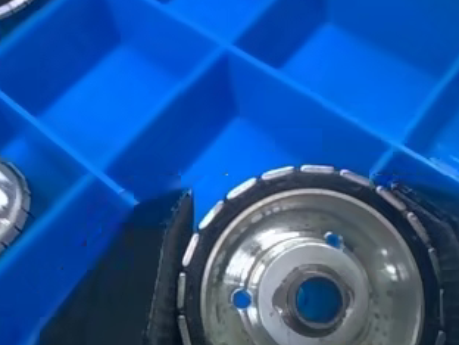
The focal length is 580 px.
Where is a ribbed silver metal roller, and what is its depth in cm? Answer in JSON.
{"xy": [308, 302], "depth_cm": 8.1}
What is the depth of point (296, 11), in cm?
18.2
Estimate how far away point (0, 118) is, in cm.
18.1
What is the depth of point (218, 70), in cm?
16.4
